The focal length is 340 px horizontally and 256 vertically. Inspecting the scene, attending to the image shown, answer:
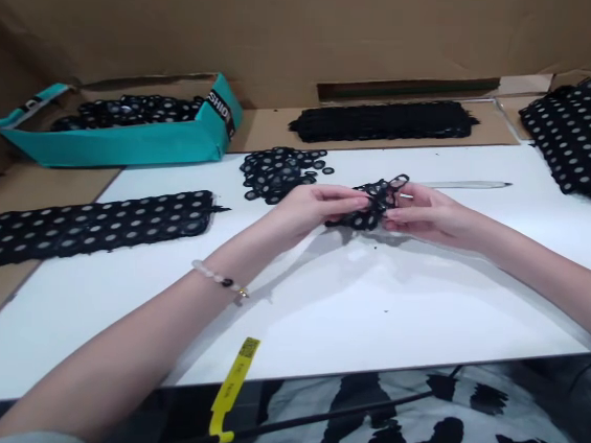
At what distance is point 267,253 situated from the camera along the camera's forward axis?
0.340 meters

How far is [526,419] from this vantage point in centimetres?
30.6

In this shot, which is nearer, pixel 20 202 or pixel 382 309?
pixel 382 309

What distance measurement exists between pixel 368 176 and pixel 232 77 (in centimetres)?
37.2

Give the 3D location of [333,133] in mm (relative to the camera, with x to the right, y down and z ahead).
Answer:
(64, -199, 560)

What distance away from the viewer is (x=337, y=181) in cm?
49.8

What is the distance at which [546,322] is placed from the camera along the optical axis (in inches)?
11.32

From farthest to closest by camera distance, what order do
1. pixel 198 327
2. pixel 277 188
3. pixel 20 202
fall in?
pixel 20 202 → pixel 277 188 → pixel 198 327

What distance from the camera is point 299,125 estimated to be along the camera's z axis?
1.937ft

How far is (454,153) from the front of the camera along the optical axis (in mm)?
495

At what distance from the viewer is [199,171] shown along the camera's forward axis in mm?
574

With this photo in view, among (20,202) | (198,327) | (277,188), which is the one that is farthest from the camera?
(20,202)

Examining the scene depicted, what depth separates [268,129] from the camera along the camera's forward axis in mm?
628

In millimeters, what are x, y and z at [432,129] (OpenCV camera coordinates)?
(227, -207, 517)

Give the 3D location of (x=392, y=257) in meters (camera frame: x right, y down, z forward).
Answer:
(0.113, 0.056, 0.382)

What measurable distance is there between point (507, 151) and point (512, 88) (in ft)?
0.893

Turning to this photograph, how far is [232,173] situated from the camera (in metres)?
0.556

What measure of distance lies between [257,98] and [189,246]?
1.331 feet

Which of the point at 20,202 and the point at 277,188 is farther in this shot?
the point at 20,202

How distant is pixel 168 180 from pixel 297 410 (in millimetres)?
439

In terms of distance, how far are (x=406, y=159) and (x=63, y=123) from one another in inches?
22.36

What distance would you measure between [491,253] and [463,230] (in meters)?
0.045
